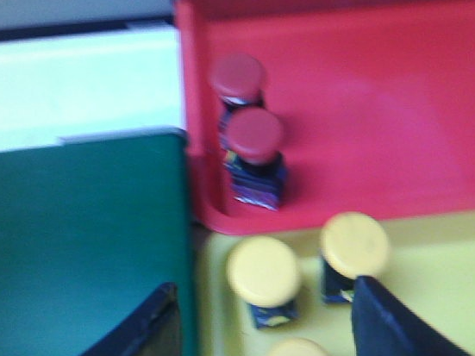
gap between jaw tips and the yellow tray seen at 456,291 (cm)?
22.9 cm.
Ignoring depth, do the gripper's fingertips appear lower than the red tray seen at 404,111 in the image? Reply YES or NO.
YES.
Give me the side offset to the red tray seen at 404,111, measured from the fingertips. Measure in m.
0.118 m to the right.
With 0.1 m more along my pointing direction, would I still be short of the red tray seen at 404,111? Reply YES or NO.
YES.
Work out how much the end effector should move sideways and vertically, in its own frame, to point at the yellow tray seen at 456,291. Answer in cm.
13.1 cm to the right / 9.7 cm down.
